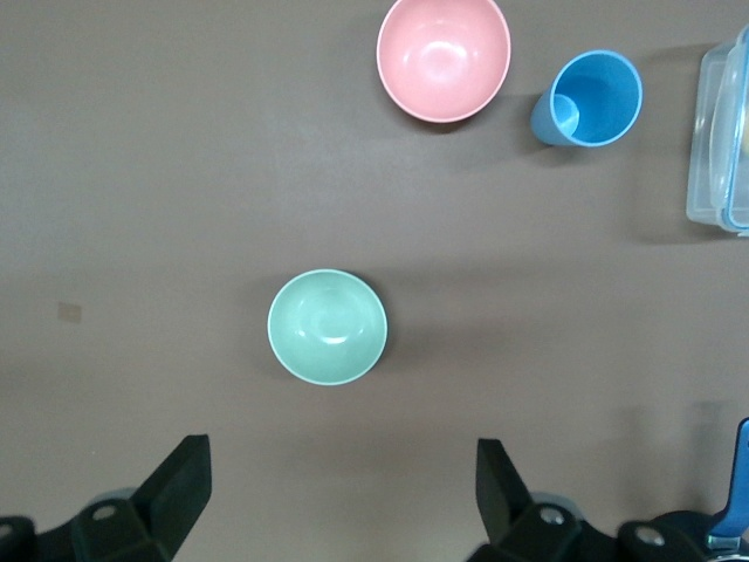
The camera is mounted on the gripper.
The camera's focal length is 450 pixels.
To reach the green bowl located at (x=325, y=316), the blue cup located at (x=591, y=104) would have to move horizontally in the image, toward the left.
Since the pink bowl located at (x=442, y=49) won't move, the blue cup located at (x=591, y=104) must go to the left in the image to meet it.
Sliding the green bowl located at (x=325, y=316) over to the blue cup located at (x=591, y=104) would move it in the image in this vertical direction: up.
